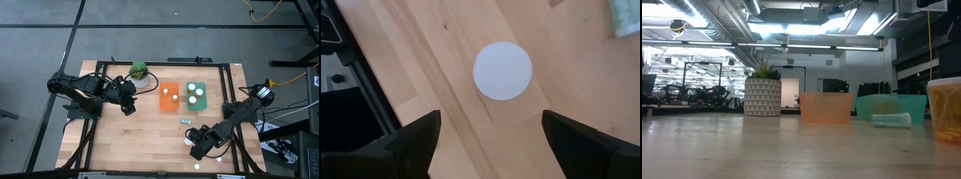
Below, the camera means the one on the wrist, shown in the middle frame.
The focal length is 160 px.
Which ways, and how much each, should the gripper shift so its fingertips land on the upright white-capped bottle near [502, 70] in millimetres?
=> 6 mm to the right, 25 mm up and 26 mm forward in the gripper frame.
